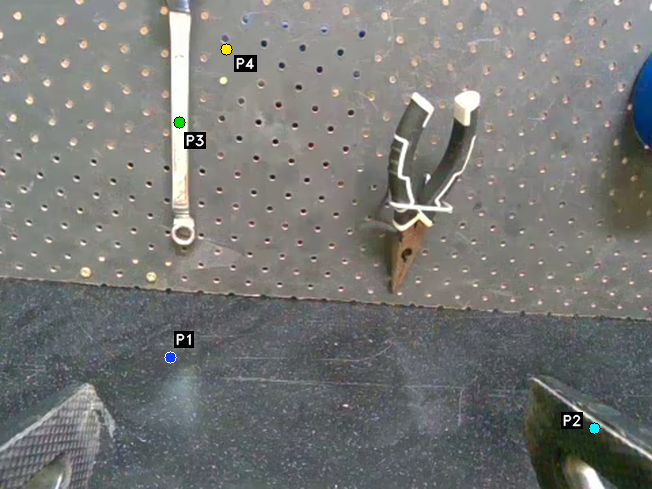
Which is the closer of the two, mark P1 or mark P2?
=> mark P2
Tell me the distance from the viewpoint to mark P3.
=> 29.9 cm
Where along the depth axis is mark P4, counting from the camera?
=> 28.8 cm
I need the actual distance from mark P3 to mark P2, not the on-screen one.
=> 29.0 cm
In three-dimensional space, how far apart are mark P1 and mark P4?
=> 21.2 cm
